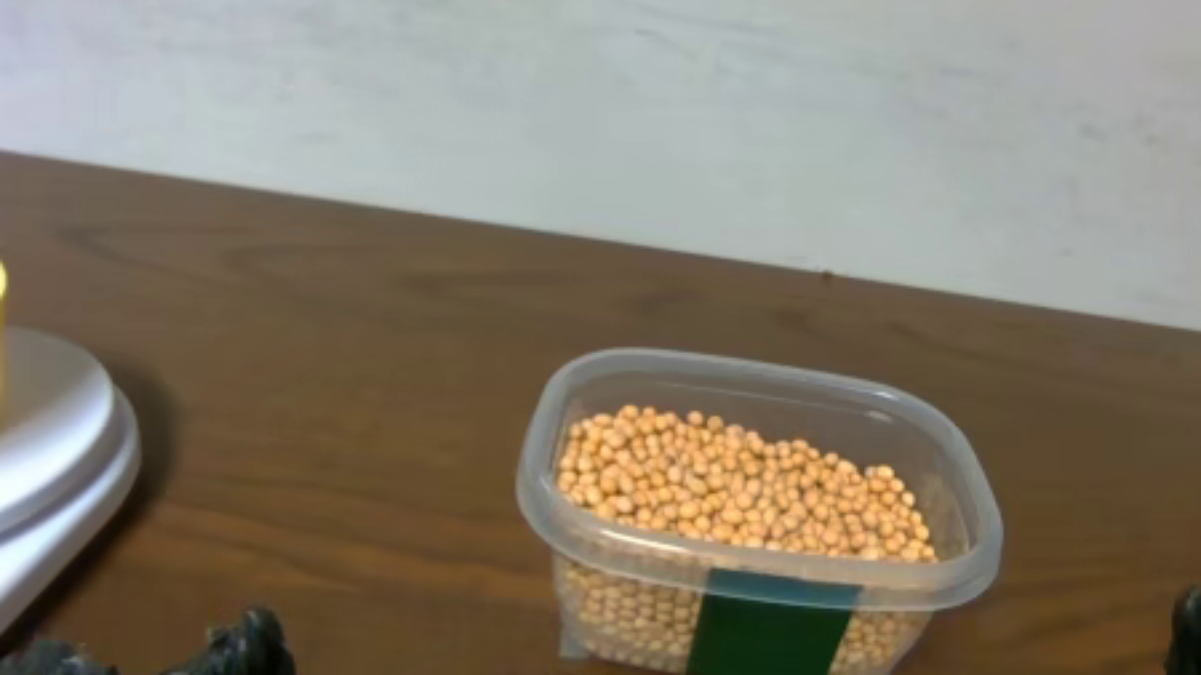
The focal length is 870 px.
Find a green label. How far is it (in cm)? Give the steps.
Location: (769, 620)
Edge pixels: (699, 614), (836, 648)
Size in pixels = sqrt((836 - 699)^2 + (648 - 614)^2) = 141 px
True size: about 4.5 cm
Distance from the camera = focal length * true size / size in pixels = 870 * 4.5 / 141 = 27.8 cm
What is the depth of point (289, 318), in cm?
45.9
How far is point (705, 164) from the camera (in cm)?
57.8
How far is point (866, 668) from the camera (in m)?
0.29
